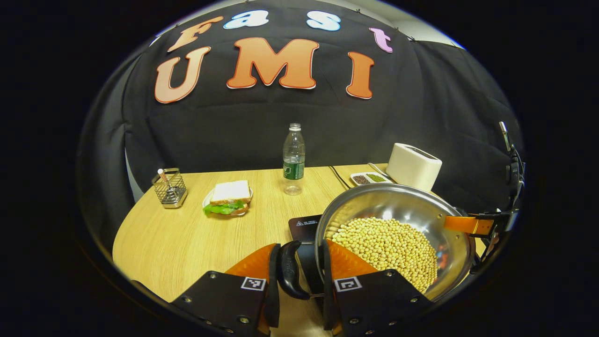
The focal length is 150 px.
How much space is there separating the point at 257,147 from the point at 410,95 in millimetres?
855

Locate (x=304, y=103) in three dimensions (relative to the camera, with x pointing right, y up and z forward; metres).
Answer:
(0.022, 0.308, 0.546)

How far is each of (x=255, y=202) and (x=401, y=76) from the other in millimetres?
948

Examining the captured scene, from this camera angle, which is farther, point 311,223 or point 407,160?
point 407,160

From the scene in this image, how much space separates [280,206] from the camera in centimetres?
39.8

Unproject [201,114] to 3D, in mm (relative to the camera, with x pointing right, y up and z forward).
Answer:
(-406, 268, 489)

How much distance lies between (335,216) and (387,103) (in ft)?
2.247

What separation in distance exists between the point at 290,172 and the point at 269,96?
36.4 centimetres

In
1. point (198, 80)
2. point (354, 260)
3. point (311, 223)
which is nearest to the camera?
point (354, 260)

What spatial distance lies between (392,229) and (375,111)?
59.8 centimetres

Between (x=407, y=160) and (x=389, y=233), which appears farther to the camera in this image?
(x=407, y=160)

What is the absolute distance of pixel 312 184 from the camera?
50.6 cm

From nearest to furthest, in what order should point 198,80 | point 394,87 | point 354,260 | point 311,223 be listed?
point 354,260 < point 311,223 < point 198,80 < point 394,87

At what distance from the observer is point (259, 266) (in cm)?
8.7

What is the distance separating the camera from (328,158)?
675 mm

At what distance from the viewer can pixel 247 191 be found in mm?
387

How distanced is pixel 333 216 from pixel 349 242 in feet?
0.197

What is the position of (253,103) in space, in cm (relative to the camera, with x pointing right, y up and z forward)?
(-17.8, 30.3, 51.8)

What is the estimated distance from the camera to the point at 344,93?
534 millimetres

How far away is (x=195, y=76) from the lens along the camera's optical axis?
383 mm

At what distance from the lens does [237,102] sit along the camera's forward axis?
0.501 meters

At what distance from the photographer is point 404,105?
1.847ft

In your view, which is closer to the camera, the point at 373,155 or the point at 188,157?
the point at 188,157
